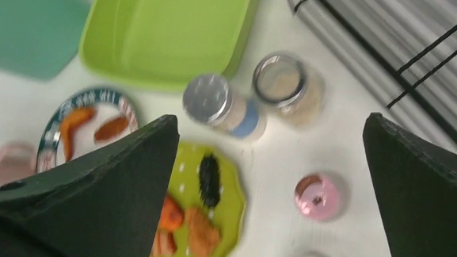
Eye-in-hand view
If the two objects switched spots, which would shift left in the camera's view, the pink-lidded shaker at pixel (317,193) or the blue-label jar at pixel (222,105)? the pink-lidded shaker
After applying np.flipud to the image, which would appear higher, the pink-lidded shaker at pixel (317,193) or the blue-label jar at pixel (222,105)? the pink-lidded shaker
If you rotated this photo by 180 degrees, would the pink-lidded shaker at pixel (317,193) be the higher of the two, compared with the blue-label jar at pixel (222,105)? yes
